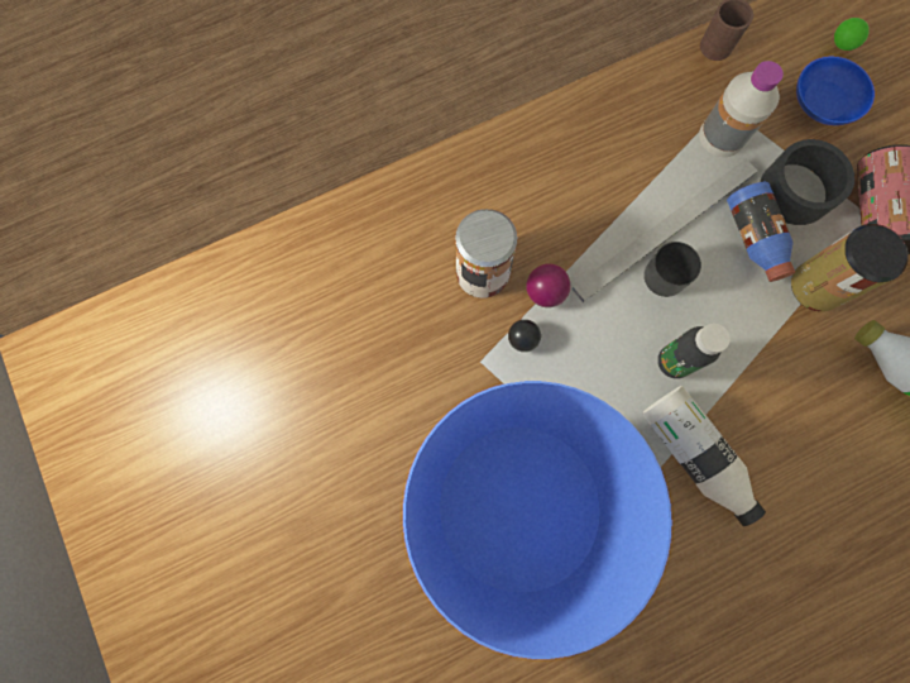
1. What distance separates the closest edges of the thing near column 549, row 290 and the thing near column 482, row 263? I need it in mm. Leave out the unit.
22
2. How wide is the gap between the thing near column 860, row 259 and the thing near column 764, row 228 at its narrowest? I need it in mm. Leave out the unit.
7
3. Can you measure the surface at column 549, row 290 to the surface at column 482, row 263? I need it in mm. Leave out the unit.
107
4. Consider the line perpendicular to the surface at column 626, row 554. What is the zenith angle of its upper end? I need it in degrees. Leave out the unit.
81
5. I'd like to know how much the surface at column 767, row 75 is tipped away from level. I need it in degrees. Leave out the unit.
1
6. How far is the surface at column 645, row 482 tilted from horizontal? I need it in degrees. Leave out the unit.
86
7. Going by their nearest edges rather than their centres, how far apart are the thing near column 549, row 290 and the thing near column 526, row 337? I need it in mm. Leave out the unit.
21
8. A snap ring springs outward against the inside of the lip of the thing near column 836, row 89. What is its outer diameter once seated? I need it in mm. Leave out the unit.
92
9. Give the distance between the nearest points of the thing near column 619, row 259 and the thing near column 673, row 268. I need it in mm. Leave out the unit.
9
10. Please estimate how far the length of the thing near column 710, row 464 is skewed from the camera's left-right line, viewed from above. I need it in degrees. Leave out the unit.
55
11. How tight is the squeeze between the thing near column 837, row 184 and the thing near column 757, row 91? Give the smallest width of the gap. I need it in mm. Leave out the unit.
41
